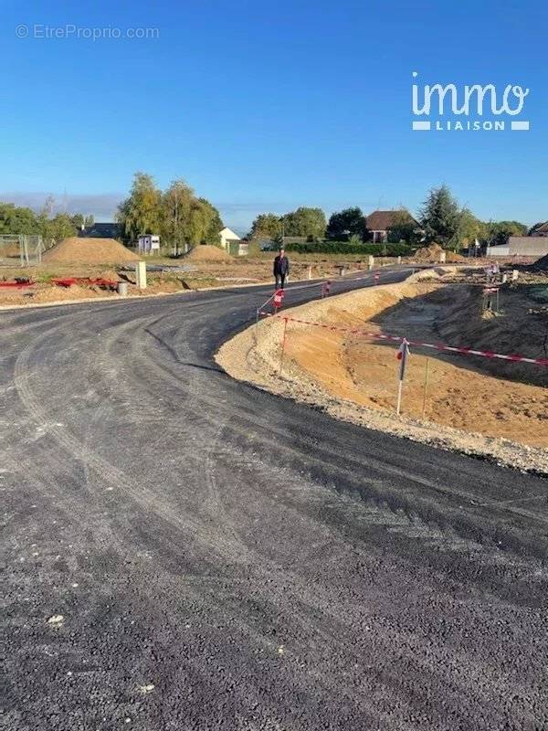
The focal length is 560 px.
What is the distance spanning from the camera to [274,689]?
324 cm

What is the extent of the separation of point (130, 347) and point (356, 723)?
11.7 meters

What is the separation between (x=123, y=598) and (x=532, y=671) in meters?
2.74

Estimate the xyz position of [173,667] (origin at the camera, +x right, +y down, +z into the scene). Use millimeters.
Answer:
(-602, 1818, 3396)

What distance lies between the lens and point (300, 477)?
6.19 metres

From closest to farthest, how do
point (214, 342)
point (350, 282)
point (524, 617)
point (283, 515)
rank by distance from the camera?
point (524, 617) < point (283, 515) < point (214, 342) < point (350, 282)

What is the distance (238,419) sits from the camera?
817 cm

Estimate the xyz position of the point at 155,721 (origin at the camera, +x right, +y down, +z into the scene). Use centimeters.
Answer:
(-63, 190, 301)

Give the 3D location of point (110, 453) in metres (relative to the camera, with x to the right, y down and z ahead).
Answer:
(-1.96, 1.06, 6.77)

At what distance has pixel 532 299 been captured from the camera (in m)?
27.3

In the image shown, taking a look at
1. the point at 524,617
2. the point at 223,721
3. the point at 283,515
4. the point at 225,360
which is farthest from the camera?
the point at 225,360

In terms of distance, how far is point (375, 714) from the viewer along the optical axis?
3088 mm

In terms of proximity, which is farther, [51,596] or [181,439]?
[181,439]

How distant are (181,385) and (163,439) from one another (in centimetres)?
289

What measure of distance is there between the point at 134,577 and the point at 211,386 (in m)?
5.88

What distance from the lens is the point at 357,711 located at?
3.10 metres

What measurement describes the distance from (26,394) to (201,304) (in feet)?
48.3

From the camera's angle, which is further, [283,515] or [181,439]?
[181,439]

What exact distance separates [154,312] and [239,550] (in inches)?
664

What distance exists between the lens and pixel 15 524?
16.6 ft

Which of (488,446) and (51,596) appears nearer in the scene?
(51,596)

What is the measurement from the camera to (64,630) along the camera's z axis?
12.2ft

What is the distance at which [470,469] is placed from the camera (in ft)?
21.6
